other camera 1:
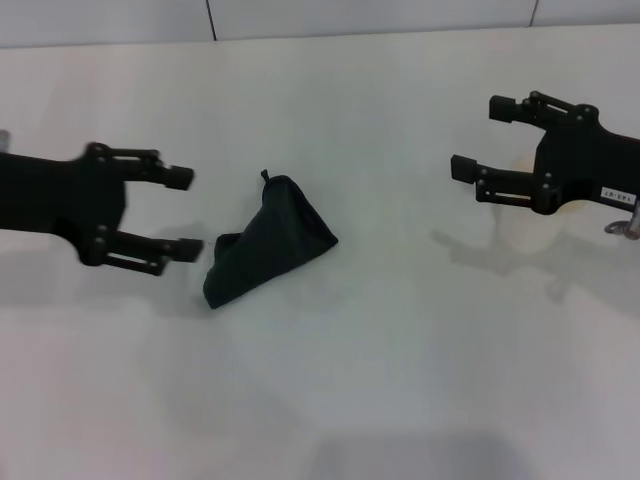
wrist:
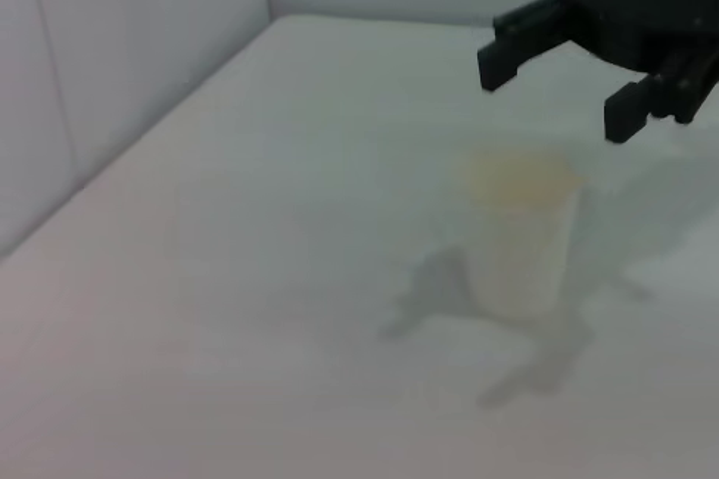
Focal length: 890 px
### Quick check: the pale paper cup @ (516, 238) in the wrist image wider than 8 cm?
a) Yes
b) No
b)

